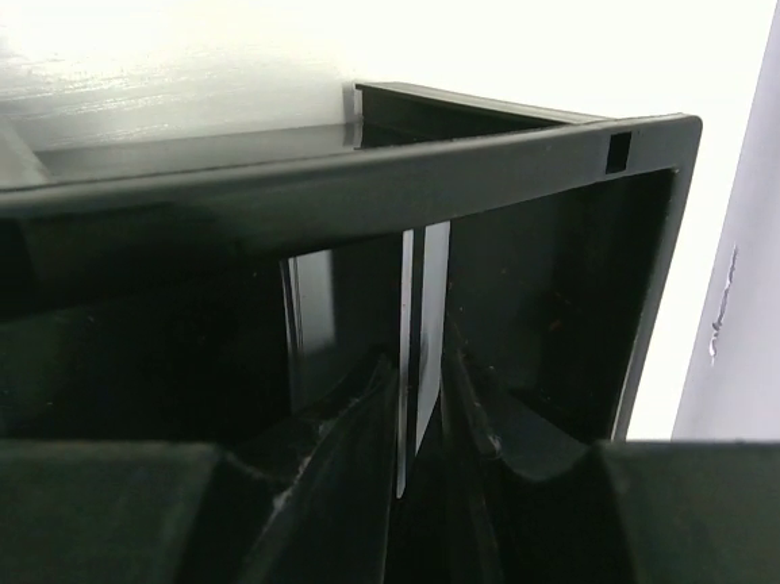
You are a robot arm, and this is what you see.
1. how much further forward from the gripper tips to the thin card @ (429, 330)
About 1.3 centimetres, forward only.
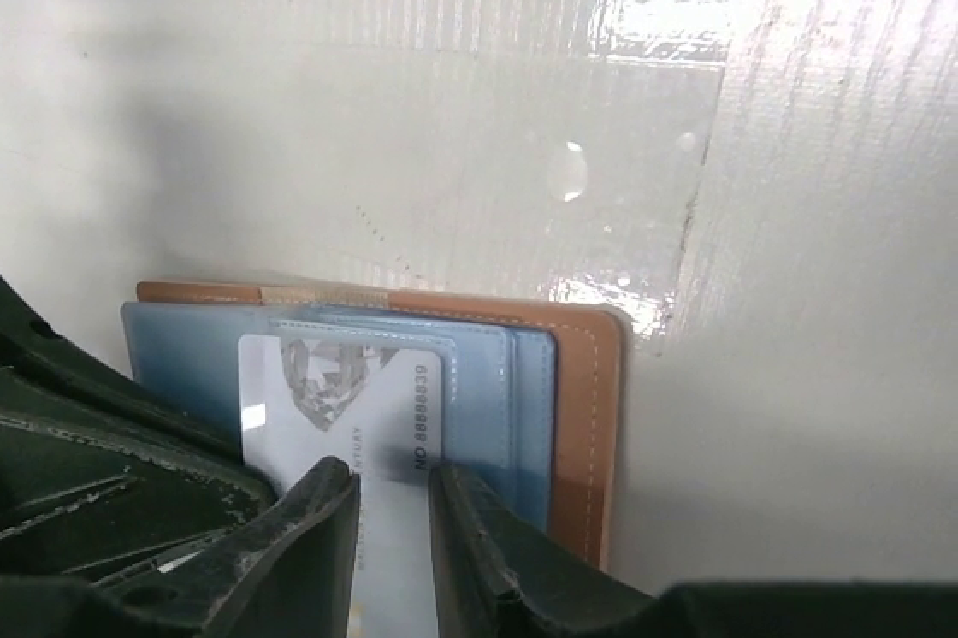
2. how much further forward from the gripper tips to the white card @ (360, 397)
About 2.2 centimetres, forward only.
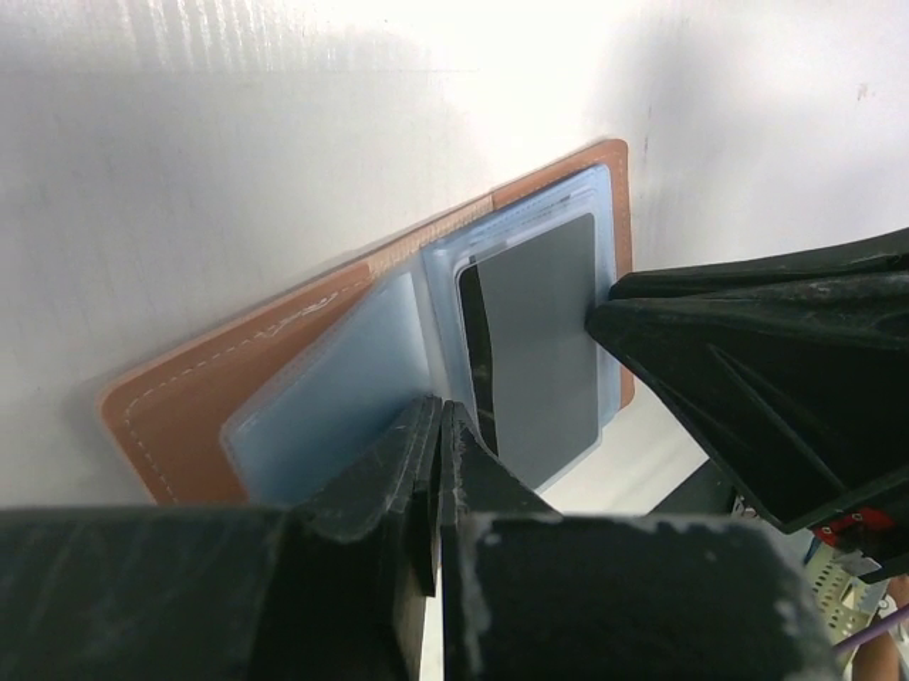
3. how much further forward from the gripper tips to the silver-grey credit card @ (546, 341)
About 2.4 centimetres, forward only.
